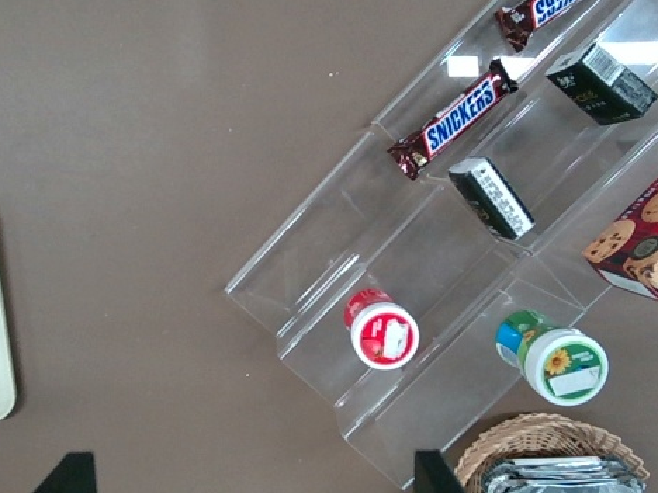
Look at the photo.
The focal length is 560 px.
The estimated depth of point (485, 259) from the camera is 605 millimeters.
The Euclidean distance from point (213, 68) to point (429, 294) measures 326 millimeters.
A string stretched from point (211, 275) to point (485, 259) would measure 293 millimeters.
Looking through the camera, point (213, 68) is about 565 millimeters away.
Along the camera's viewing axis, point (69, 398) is 601 millimeters out.
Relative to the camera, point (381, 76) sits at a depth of 576 millimeters.
